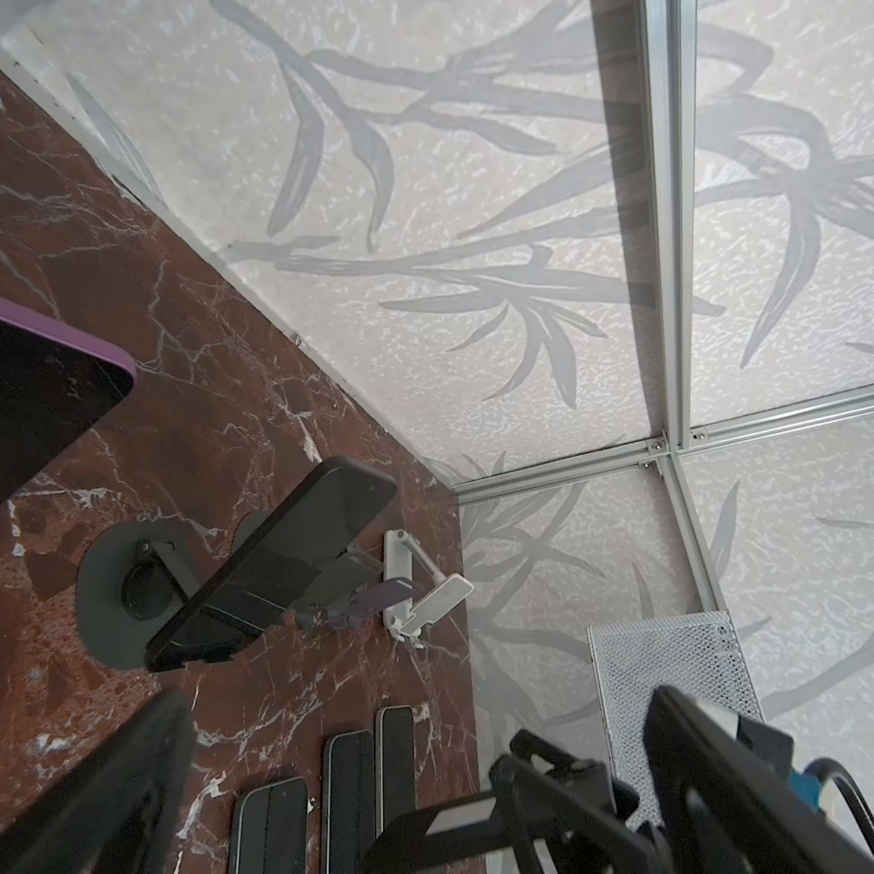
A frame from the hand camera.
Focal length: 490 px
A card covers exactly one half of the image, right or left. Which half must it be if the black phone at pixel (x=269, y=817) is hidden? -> left
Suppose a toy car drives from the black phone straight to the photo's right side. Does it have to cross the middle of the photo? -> yes
